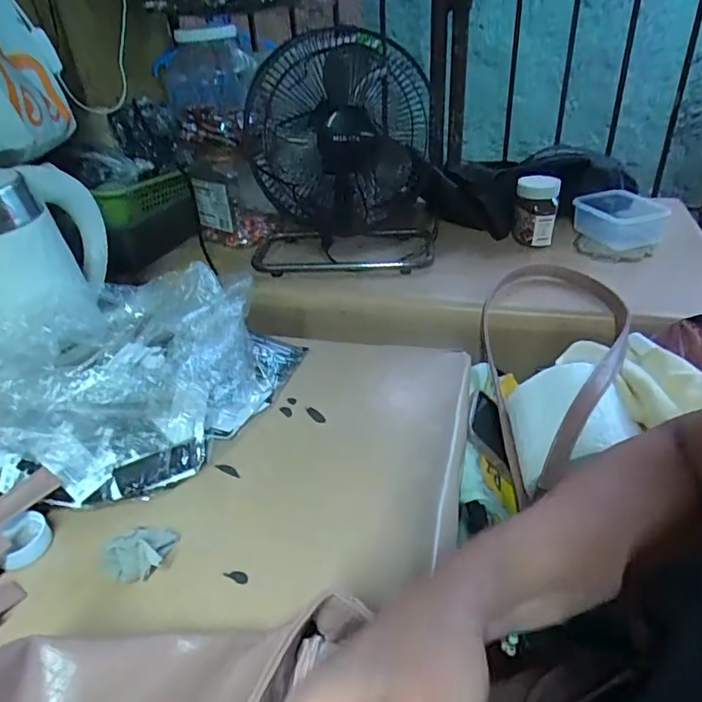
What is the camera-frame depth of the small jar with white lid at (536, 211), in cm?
85.2
